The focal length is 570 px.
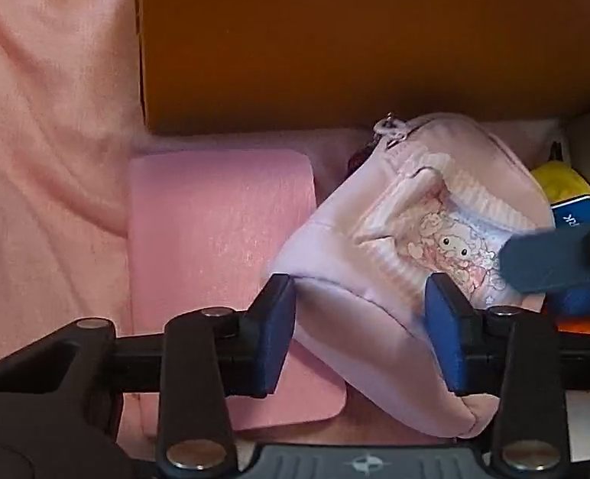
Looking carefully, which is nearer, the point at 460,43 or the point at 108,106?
the point at 460,43

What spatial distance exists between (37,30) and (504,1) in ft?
0.607

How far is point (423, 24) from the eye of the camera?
17.2 centimetres

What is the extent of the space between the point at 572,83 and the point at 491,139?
0.061m

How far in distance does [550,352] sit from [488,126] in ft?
0.624

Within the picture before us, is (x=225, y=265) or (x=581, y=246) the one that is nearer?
(x=581, y=246)

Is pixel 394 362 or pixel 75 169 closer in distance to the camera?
pixel 394 362

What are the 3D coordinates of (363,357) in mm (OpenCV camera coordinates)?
(19, 35, 165)

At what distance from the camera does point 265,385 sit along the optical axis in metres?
0.109

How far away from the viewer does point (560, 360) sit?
92 mm

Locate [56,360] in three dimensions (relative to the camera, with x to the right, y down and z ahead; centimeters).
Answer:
(-4.1, 2.2, 9.0)

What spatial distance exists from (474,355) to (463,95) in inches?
5.88

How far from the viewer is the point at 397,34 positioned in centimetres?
17.7

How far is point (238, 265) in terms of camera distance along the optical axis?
199 millimetres

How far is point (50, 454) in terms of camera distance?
0.062 m

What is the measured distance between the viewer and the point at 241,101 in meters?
0.203

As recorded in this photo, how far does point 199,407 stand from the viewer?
77mm

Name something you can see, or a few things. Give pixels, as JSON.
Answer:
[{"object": "pink pouch", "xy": [410, 254]}]
